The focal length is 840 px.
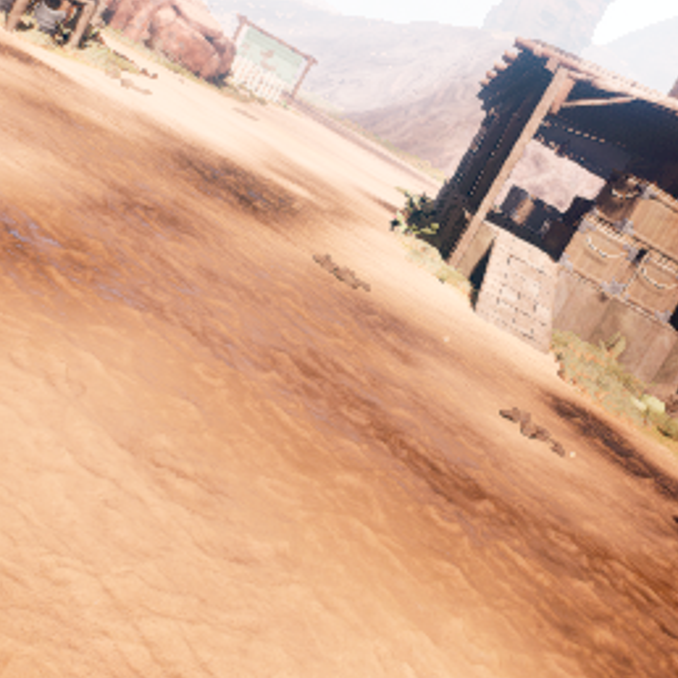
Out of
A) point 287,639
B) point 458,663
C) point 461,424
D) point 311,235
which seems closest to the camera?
point 287,639

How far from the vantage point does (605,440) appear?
7.87 metres

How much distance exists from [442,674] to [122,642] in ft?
3.79

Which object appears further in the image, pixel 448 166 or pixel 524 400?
pixel 448 166

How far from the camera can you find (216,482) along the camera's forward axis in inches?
139

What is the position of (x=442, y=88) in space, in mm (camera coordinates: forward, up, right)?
(64013, 19804, 8304)

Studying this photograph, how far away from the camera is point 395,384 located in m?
6.01

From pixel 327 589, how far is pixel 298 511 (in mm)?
482

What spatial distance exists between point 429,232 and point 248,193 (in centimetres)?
463

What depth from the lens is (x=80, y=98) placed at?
34.4ft

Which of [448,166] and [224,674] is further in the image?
[448,166]

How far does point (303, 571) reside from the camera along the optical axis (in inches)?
127

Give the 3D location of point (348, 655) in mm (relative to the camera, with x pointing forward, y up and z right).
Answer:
(2847, -1019, 48)

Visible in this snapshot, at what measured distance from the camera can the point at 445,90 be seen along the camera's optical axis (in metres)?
63.5

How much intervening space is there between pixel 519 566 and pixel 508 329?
6.78m

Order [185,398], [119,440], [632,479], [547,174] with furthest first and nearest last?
[547,174] > [632,479] > [185,398] > [119,440]

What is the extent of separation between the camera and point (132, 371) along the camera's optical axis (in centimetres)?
406

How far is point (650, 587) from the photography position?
4835 mm

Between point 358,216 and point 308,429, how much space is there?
956cm

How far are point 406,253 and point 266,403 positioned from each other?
8.43 metres

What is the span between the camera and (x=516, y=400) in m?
7.46

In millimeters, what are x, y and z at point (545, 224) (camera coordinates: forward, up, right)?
(22863, 3251, 5844)

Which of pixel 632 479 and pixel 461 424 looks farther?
pixel 632 479
